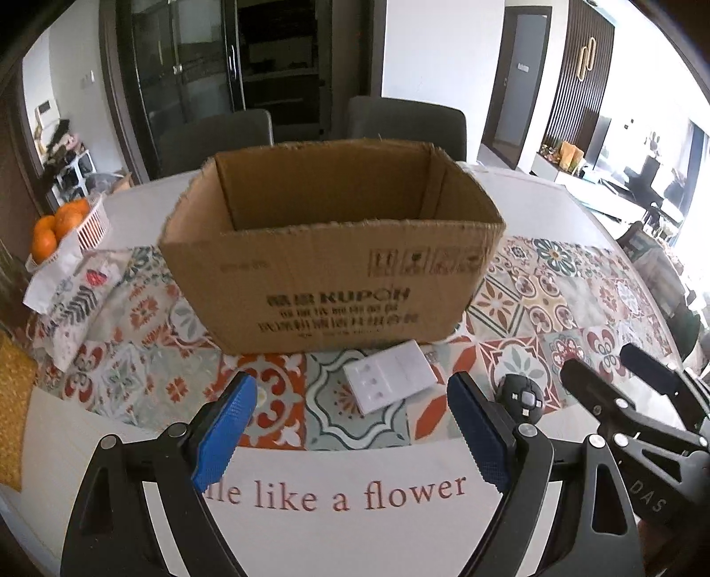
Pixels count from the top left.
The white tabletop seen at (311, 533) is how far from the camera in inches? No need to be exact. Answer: about 6 inches
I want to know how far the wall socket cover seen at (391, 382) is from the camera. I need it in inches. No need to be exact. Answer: about 9 inches
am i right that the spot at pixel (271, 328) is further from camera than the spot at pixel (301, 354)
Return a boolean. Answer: false
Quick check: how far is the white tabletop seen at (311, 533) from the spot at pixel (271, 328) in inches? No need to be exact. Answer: about 7 inches
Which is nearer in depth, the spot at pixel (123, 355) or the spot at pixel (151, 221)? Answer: the spot at pixel (123, 355)
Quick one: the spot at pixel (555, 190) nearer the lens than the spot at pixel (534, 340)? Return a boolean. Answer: false
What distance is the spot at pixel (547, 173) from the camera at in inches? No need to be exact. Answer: about 71 inches
